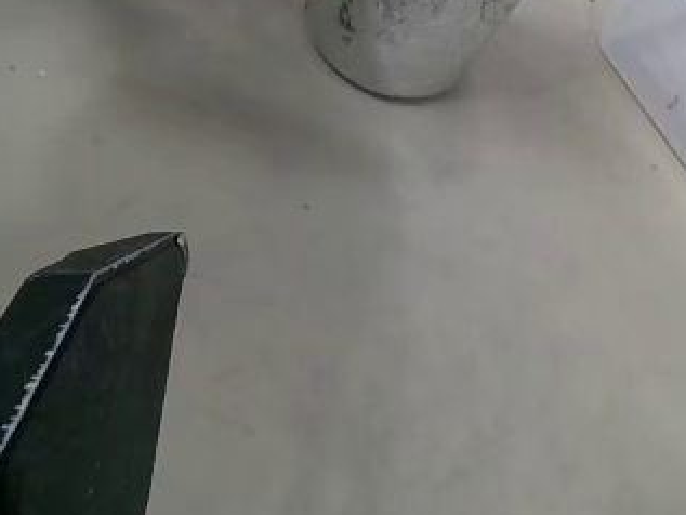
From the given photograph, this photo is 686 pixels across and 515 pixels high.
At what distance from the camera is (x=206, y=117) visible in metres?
0.223

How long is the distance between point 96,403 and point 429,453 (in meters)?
0.134

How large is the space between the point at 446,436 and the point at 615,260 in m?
0.075

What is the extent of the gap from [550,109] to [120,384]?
0.659ft

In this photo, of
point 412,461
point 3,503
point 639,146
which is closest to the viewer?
point 3,503

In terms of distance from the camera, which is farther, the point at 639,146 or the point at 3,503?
the point at 639,146

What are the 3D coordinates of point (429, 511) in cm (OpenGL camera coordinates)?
(1.9, -5.6, -19.5)

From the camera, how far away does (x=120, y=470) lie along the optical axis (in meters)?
0.085

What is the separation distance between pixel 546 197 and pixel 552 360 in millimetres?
49

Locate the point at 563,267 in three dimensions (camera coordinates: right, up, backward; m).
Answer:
(0.060, -0.002, -0.233)

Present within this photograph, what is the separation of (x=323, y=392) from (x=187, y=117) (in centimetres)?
7.9

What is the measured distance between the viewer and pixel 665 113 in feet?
0.859

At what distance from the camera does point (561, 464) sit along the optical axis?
20.7 cm

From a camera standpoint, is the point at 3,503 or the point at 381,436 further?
the point at 381,436

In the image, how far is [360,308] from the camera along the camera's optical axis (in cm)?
21.2

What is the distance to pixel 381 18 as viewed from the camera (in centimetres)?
21.8

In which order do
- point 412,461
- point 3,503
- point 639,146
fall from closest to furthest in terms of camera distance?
point 3,503, point 412,461, point 639,146

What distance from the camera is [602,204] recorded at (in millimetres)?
247

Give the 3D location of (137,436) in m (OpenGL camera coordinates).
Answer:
(-0.021, -0.018, -0.090)

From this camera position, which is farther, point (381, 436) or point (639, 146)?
point (639, 146)

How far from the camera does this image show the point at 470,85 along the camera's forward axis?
0.252m

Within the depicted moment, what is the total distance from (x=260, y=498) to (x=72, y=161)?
0.299 ft

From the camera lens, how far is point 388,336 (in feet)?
0.689
